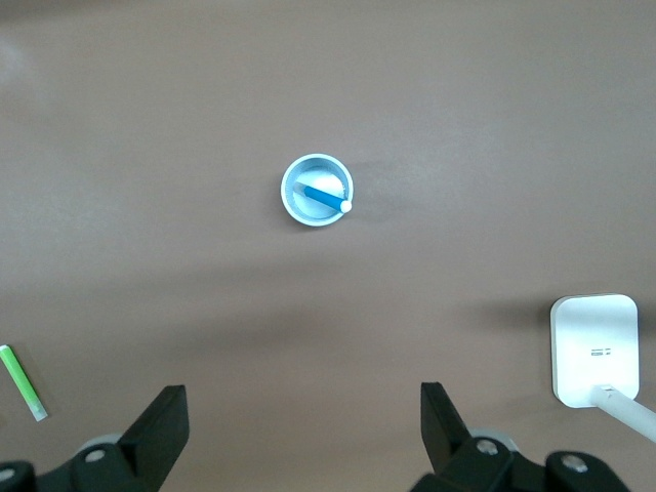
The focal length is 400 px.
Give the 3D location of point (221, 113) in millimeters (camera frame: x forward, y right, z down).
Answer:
(582, -160, -198)

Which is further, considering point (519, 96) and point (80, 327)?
point (80, 327)

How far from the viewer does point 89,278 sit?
0.612 meters

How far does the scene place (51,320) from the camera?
0.620 metres

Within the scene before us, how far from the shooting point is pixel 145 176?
0.595 metres

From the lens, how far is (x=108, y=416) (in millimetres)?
632

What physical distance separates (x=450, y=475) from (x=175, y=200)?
1.908 ft

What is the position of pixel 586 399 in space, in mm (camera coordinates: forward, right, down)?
(589, 384, 227)

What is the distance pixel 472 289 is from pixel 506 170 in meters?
0.182

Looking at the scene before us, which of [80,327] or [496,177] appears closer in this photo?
[496,177]

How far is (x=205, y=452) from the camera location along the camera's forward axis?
0.632 metres

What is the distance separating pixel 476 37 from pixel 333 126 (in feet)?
0.780

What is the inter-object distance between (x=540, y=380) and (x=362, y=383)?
10.75 inches

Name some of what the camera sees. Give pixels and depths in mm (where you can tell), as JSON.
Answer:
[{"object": "cup", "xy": [304, 214]}, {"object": "marker", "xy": [323, 198], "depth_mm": 514}]

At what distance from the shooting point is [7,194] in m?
0.605

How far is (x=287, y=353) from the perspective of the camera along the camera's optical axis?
24.10 inches

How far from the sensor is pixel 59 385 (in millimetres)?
630
